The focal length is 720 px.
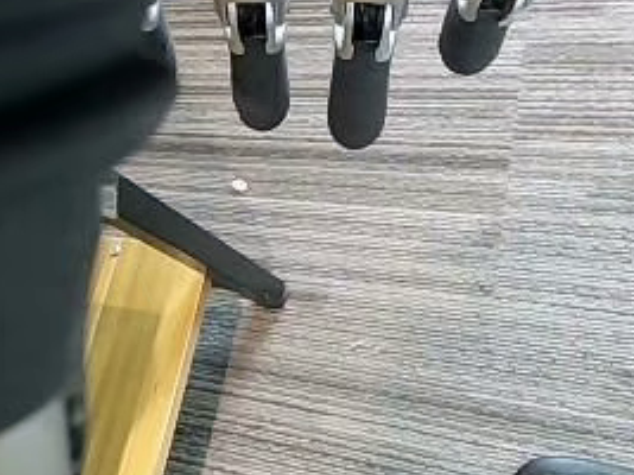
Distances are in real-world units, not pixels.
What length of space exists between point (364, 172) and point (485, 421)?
0.235m

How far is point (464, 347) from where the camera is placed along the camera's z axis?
59.1 centimetres

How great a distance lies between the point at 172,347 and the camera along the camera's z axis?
22.23 inches

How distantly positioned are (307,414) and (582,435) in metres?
0.215

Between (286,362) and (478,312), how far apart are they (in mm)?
171

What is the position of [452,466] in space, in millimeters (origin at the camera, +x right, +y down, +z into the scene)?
(103, 171, 573)

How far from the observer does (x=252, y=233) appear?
68.7 centimetres

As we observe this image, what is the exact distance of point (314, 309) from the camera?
0.644 meters

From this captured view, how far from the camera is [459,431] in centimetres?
57.8

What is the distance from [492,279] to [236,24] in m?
0.483

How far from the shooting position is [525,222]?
59.9cm

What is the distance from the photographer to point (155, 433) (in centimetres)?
55.3

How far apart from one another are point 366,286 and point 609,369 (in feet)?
0.653

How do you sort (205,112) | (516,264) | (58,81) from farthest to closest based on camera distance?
(205,112)
(516,264)
(58,81)

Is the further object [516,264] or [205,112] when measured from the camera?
[205,112]

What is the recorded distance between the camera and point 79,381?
2.92 inches

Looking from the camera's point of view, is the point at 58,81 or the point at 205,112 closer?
the point at 58,81

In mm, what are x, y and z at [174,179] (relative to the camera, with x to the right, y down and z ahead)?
(-147, -61, 737)

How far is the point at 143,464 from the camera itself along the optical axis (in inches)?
21.65

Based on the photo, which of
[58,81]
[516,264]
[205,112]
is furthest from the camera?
[205,112]

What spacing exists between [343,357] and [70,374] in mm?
565

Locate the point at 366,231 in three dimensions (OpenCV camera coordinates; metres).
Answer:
(0.045, -0.007, 0.646)
